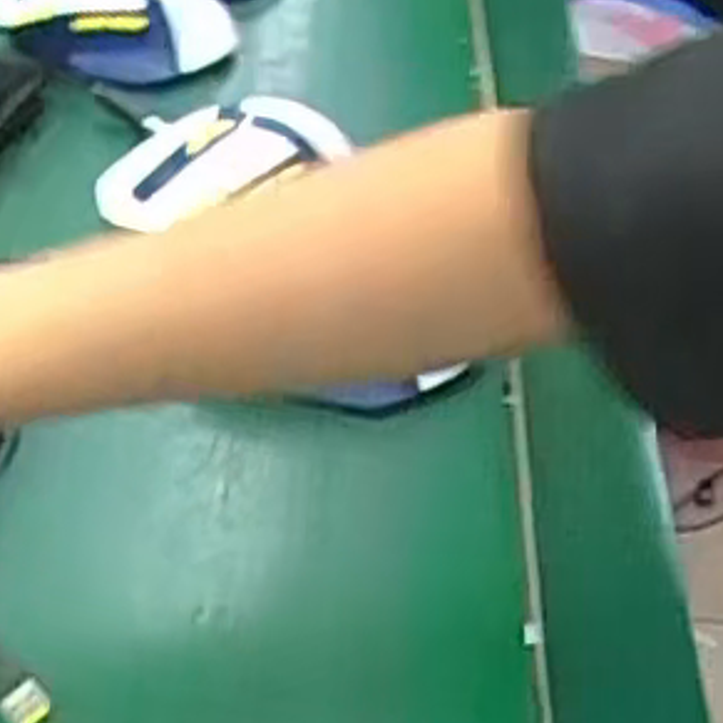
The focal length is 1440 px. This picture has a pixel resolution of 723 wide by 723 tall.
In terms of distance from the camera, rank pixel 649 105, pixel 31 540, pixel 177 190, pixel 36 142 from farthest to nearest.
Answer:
1. pixel 36 142
2. pixel 177 190
3. pixel 31 540
4. pixel 649 105

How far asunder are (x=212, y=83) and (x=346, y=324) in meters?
0.316

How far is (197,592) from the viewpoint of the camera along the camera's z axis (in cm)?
49.1

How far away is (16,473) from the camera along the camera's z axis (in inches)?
18.58

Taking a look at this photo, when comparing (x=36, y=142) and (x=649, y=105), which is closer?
(x=649, y=105)

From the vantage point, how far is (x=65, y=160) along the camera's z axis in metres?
0.660

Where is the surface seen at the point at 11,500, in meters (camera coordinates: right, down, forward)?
(-0.116, 0.046, 0.472)

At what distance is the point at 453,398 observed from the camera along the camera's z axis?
0.528 m

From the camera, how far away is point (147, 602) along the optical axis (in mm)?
487

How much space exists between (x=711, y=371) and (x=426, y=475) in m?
0.138

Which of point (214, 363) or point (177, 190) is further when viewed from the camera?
point (177, 190)

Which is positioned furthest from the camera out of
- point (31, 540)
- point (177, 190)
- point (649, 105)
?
point (177, 190)

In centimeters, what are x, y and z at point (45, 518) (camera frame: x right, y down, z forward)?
(-10.5, 5.2, 47.7)

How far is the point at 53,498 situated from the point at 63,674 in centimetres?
5.9

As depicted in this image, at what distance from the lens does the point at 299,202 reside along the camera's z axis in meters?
0.403

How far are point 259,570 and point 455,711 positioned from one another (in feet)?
0.271

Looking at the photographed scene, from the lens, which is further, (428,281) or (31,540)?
(31,540)

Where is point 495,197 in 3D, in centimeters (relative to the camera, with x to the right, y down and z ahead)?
(3.8, -4.7, 41.0)

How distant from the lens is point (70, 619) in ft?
1.571

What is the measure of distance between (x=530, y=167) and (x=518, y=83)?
27.80 inches

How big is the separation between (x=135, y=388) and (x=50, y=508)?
0.243ft

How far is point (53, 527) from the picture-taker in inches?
18.80

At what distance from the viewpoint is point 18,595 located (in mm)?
473
